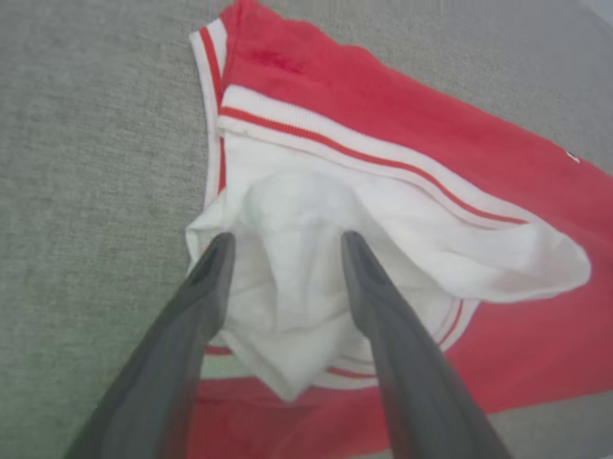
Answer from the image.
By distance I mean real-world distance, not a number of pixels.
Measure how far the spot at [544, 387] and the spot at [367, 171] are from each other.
About 16.5 cm, straight-line.
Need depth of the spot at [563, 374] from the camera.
About 18.4 cm.
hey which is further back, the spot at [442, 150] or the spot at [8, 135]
The spot at [442, 150] is further away.
